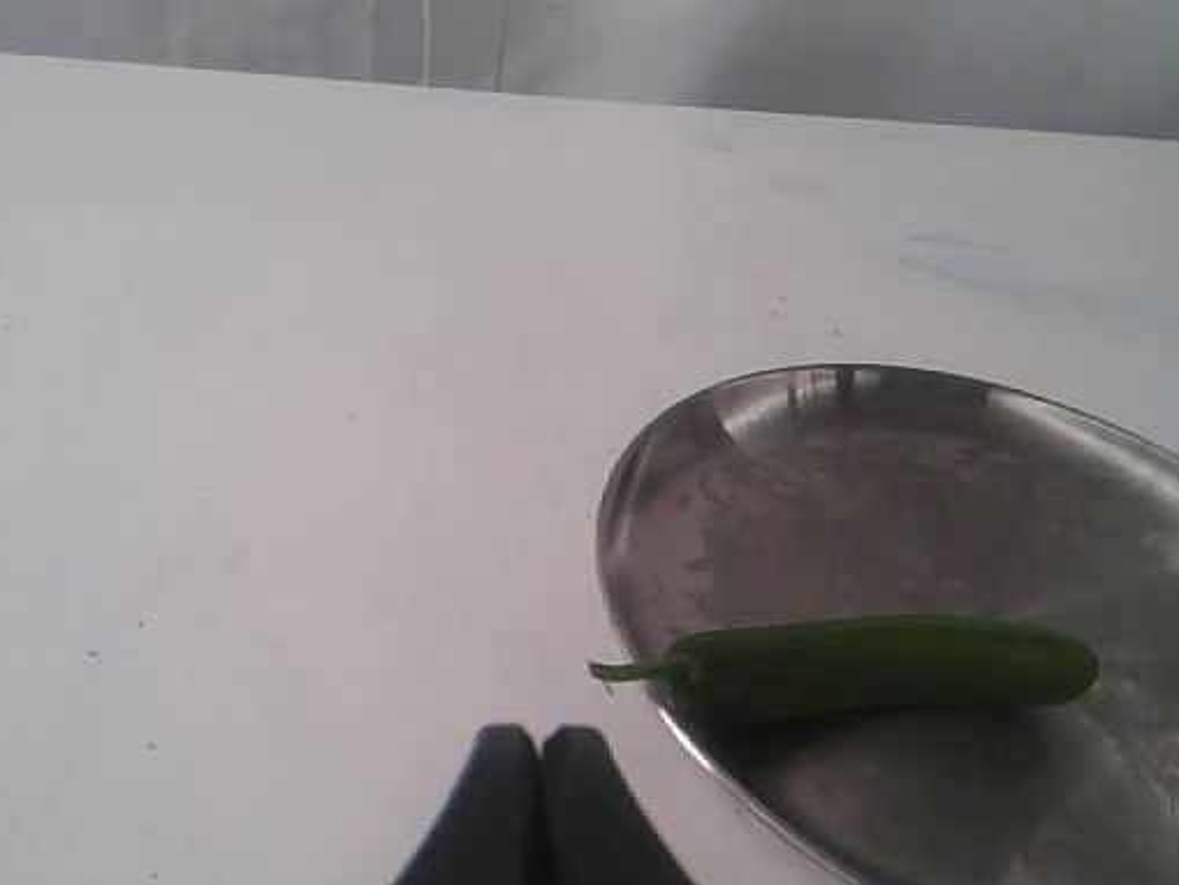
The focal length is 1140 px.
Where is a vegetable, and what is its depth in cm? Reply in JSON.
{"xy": [876, 663], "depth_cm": 30.2}
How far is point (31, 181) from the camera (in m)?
0.504
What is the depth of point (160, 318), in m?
0.426
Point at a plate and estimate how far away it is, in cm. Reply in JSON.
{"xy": [876, 466], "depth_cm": 41.6}
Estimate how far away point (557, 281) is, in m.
0.502
